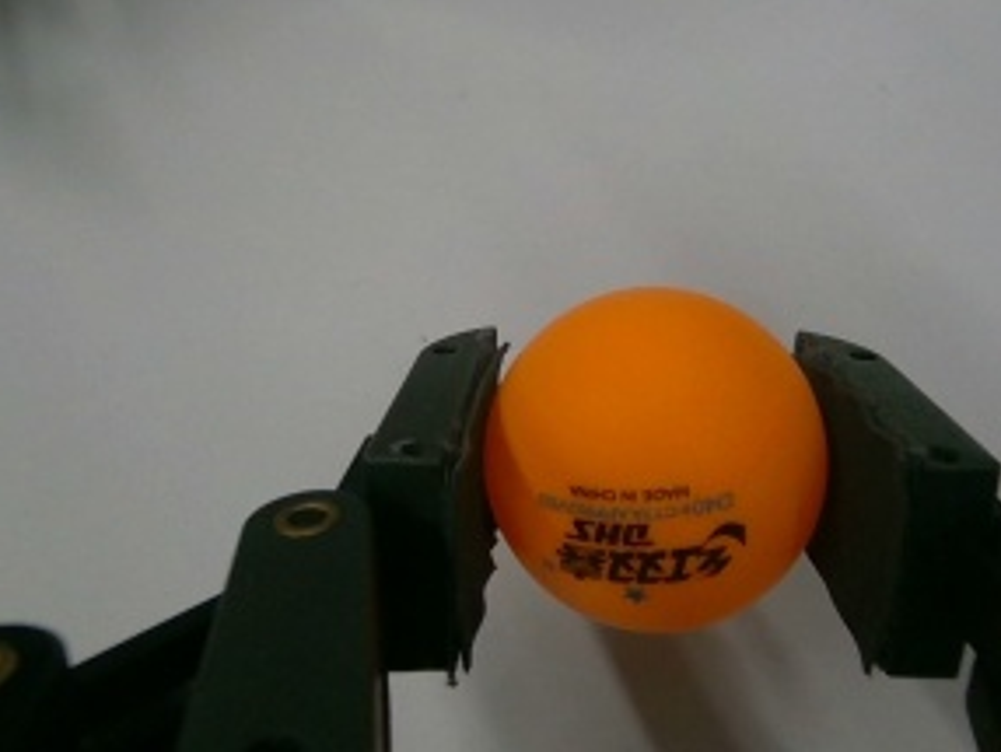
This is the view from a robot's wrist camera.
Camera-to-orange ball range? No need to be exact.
6cm.

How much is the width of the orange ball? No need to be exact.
3cm.

